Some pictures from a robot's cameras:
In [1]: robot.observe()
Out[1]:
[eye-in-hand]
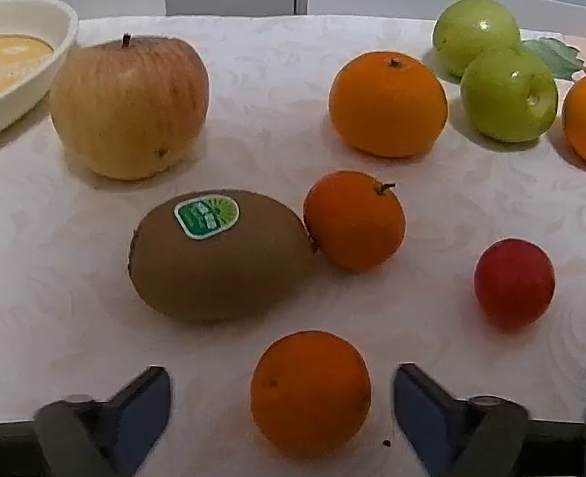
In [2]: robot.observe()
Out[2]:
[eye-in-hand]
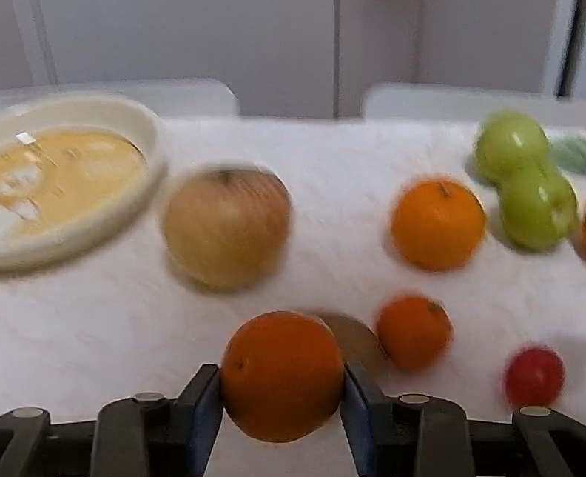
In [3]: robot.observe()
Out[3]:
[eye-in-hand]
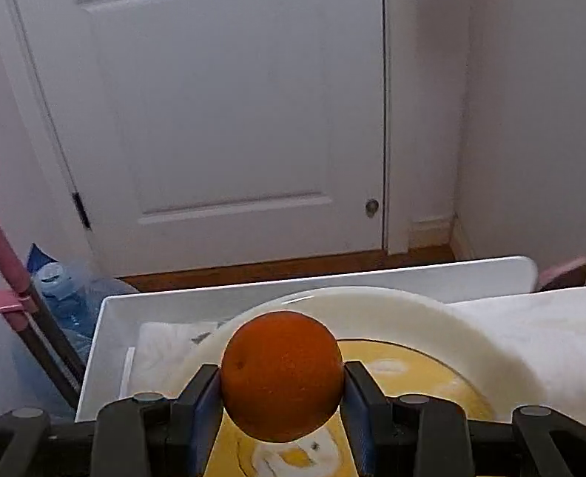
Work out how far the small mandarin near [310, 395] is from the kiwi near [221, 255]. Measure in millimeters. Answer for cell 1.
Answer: 55 millimeters
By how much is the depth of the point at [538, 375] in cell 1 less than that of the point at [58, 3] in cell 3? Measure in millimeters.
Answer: 812 millimeters
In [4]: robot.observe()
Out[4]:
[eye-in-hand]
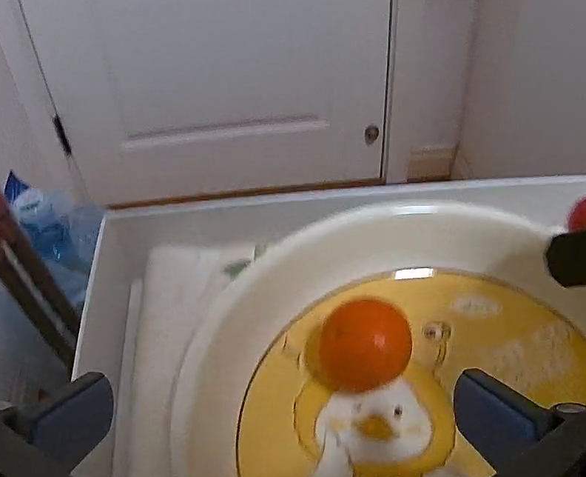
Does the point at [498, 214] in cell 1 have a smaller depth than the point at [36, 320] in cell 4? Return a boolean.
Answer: true
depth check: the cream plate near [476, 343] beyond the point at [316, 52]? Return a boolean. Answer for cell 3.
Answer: false
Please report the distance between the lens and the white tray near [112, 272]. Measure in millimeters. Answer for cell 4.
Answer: 232 millimeters
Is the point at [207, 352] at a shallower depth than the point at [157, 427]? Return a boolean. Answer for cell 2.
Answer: false
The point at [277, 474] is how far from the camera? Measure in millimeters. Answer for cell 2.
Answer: 225 millimeters
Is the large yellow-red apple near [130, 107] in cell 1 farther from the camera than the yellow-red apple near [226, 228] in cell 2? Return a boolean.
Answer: false
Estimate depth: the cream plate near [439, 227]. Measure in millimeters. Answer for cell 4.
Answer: 243 millimeters
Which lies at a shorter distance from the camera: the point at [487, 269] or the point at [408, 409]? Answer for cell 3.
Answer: the point at [408, 409]
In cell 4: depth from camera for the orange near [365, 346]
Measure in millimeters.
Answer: 195 millimeters
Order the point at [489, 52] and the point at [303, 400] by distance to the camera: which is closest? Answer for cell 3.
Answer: the point at [303, 400]
